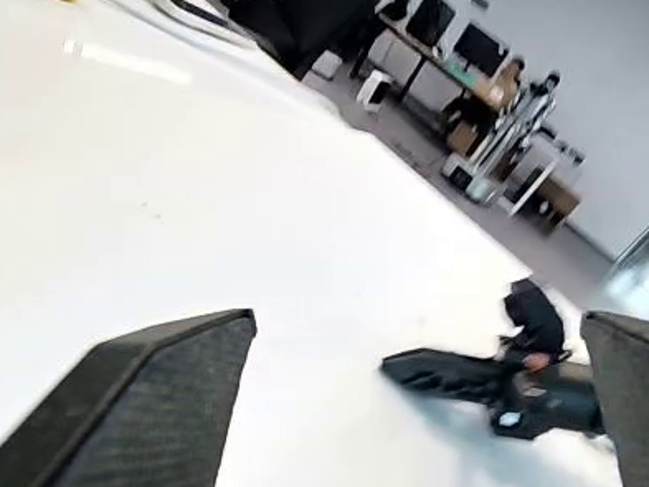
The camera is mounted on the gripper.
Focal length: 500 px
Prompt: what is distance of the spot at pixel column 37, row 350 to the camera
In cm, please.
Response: 21.9 centimetres

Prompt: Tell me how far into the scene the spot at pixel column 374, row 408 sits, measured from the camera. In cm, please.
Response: 28.7 centimetres

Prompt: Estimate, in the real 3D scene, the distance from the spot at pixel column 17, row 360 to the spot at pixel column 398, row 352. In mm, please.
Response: 219 millimetres

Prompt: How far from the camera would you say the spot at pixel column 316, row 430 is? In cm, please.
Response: 25.2 centimetres

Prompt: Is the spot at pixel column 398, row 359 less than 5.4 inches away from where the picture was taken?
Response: No

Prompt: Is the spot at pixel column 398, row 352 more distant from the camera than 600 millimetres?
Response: No

